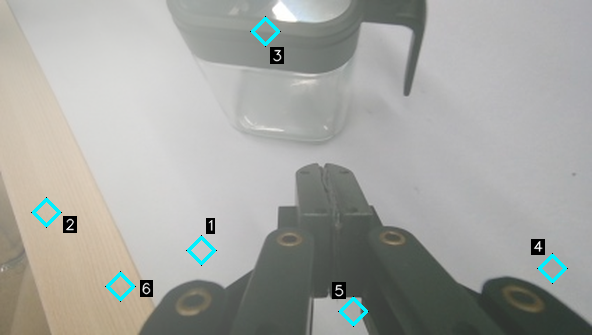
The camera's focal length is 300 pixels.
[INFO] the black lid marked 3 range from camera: 10.4 cm
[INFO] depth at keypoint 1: 16.4 cm
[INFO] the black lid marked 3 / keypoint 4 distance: 17.7 cm
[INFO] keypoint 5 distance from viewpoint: 15.0 cm
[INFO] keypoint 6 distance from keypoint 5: 12.9 cm
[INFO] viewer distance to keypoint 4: 15.2 cm
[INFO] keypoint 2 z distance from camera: 18.5 cm
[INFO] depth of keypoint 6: 17.0 cm
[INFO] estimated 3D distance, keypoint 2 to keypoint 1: 10.5 cm
